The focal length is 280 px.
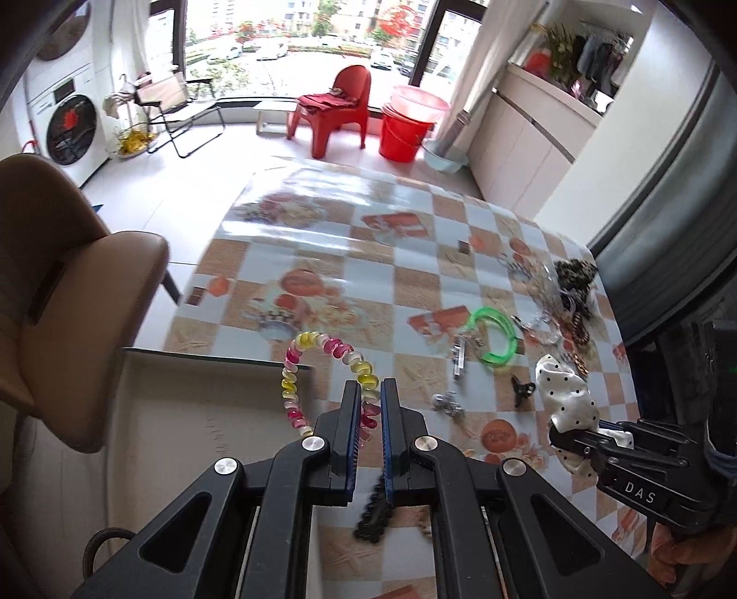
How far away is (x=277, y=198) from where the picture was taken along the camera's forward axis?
0.405 meters

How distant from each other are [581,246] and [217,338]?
768 millimetres

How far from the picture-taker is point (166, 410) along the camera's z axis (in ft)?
0.722

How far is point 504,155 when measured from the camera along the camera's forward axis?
1229 mm

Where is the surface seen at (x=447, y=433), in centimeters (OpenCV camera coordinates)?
(8.3, 12.9, 28.1)

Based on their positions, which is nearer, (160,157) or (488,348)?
(488,348)

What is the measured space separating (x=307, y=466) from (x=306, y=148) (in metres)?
1.847

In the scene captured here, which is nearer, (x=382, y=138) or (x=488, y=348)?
(x=488, y=348)

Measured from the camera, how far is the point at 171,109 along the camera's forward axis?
117.5cm

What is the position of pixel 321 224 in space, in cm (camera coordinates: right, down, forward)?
(-7.3, -13.1, 39.5)

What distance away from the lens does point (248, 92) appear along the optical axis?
149.1 centimetres

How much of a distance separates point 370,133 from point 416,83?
1.686ft

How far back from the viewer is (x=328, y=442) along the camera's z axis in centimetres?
7.9

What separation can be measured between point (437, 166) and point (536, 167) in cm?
78.2

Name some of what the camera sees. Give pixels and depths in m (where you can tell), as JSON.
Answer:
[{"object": "spiral coil bracelet", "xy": [322, 368]}, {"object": "tray", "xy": [193, 414], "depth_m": 0.227}]

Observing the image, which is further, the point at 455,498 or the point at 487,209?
the point at 487,209

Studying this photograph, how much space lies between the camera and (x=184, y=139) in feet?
4.601

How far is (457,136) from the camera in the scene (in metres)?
1.498
